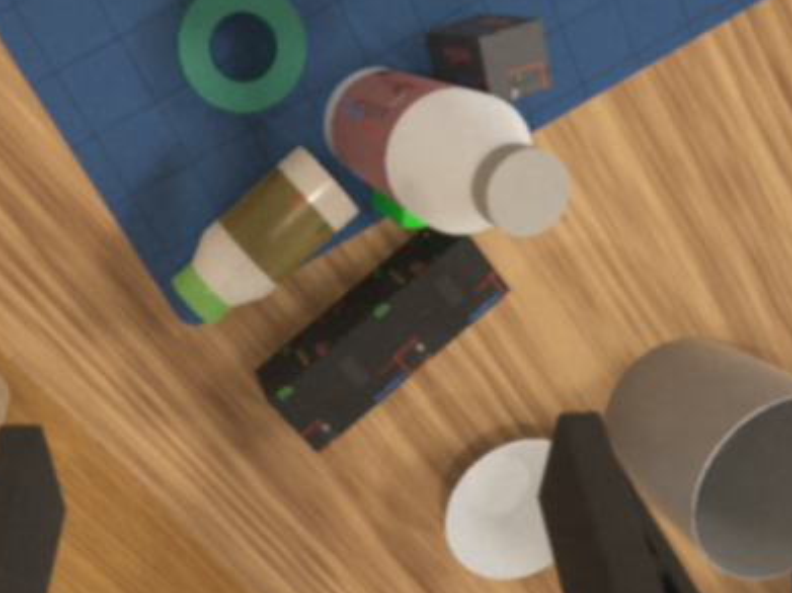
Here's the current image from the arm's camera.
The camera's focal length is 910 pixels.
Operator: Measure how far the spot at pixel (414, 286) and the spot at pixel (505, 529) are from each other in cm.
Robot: approximately 18.8 centimeters
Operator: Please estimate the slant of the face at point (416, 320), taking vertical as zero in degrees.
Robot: approximately 90°
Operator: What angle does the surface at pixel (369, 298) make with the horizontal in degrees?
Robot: approximately 90°
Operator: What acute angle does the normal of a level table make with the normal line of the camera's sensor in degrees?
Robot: approximately 26°
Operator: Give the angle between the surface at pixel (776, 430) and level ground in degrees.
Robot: approximately 85°
